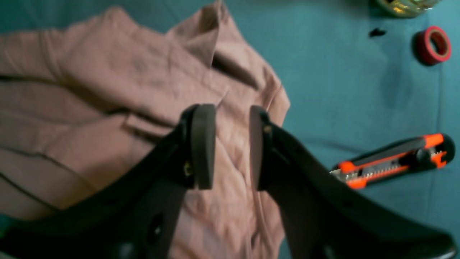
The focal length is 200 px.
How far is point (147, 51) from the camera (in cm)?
20.6
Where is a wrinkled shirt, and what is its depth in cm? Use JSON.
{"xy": [107, 101], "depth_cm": 20.1}
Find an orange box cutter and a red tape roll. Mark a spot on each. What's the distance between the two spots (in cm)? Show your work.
Orange box cutter: pixel (392, 162), depth ≈ 22.6 cm
Red tape roll: pixel (433, 44), depth ≈ 25.0 cm
Offset across the image ≈ 16.6 cm
Depth offset = 25.0 - 22.6 = 2.4 cm
Straight-line distance = √(offset across the image² + depth offset²) = √(16.6² + 2.4²) = 16.8 cm
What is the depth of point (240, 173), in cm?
21.5
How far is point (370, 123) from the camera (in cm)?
24.0
